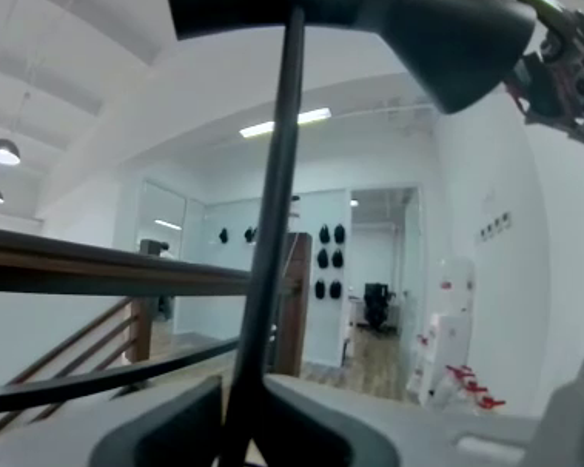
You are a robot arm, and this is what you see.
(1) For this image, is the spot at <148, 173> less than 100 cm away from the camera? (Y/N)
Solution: N
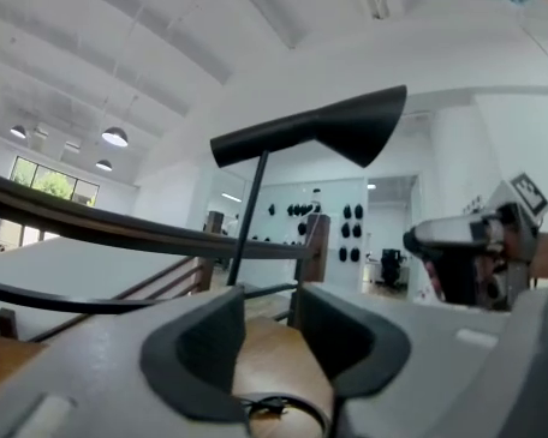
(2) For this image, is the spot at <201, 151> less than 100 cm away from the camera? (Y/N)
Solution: N
